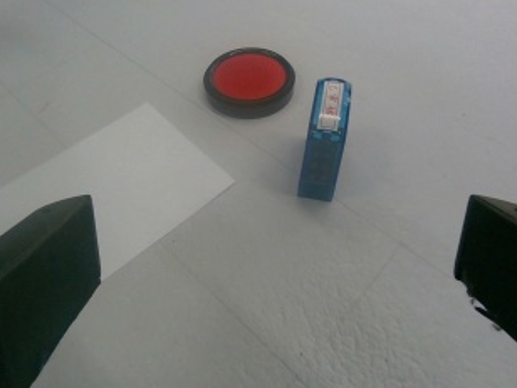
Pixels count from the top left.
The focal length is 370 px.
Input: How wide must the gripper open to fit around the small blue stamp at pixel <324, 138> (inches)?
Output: Edge to edge, the small blue stamp at pixel <324, 138> spans 0.7 in.
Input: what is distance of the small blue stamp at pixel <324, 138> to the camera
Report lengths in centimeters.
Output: Seen from the camera, the small blue stamp at pixel <324, 138> lies at a depth of 18.3 cm.
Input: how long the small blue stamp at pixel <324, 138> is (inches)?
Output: Based on the photo, the length of the small blue stamp at pixel <324, 138> is estimated at 2.8 in.
